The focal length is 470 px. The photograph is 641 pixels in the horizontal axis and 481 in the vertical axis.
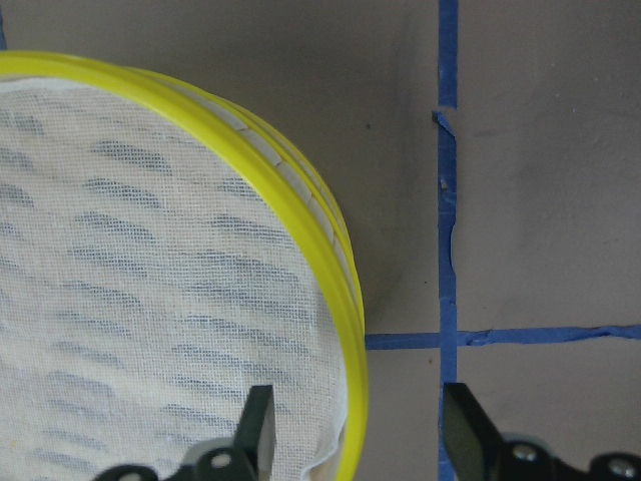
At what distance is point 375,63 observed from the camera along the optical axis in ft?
0.805

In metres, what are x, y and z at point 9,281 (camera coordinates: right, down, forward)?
(-0.126, 0.016, 0.186)

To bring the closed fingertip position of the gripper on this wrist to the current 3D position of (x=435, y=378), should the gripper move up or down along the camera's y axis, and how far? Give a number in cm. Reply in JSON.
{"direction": "down", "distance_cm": 2.6}

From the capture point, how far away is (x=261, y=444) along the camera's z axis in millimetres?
125

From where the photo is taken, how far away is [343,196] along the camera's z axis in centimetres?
26.1

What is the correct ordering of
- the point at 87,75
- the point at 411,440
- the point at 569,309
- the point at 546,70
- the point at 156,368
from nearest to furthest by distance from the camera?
the point at 87,75, the point at 156,368, the point at 546,70, the point at 569,309, the point at 411,440

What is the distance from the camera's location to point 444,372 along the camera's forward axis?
0.922 feet

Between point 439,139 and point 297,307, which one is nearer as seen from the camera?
point 297,307

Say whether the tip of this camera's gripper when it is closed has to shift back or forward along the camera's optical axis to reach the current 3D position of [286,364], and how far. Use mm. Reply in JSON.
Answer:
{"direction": "forward", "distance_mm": 26}

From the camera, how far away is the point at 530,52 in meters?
0.241

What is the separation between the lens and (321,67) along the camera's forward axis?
9.72 inches

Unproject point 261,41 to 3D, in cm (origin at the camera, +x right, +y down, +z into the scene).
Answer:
(-3.2, -10.5, 24.5)

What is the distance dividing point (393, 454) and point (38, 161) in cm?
25.4

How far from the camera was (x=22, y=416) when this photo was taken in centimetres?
19.9

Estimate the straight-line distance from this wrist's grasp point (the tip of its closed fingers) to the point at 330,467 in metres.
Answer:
0.029

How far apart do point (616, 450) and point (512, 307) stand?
0.390ft

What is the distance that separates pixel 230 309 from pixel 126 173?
6.4 centimetres

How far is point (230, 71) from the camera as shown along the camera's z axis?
24.9cm

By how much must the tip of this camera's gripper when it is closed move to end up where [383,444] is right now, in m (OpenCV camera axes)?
(0.026, 0.071, 0.133)

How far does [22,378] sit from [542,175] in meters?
0.270

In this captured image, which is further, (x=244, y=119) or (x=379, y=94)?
(x=379, y=94)

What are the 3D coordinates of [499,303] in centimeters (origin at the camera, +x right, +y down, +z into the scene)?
(10.3, 3.6, 27.1)

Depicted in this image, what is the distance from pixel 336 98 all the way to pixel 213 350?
144 mm

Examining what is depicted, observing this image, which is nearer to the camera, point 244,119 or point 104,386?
point 244,119

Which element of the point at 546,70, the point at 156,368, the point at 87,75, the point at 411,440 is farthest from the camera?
the point at 411,440

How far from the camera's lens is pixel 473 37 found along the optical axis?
24.1 cm

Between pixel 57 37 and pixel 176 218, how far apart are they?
15.1cm
